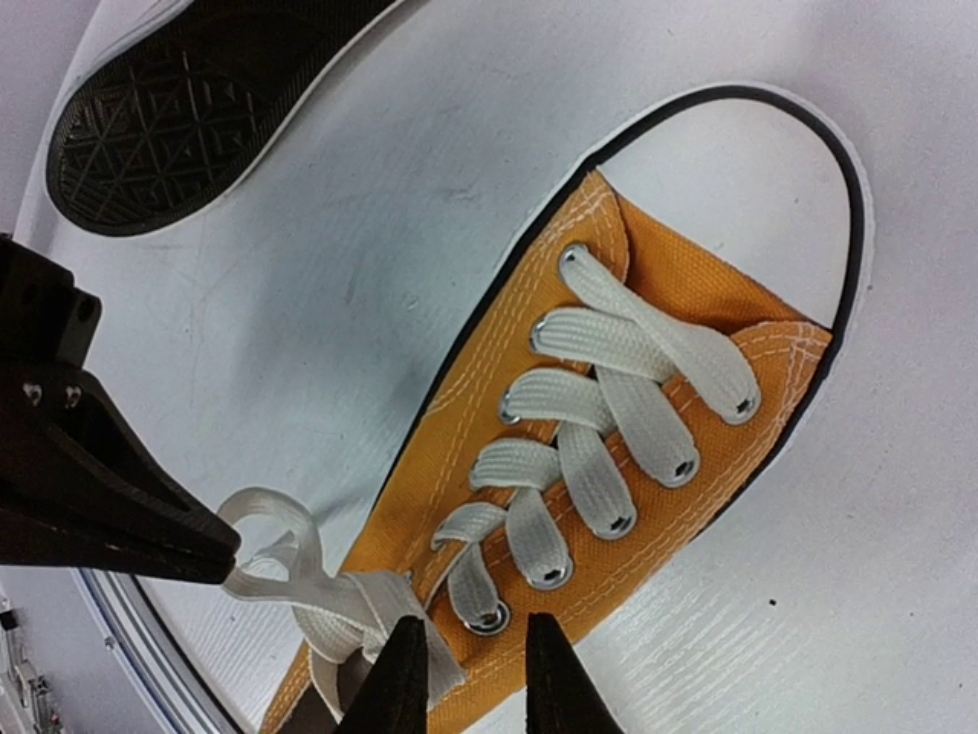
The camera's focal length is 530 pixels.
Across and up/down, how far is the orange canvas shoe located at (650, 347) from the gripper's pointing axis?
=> Right by 3.1 cm / up by 4.7 cm
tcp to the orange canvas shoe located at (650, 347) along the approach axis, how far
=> About 2.9 cm
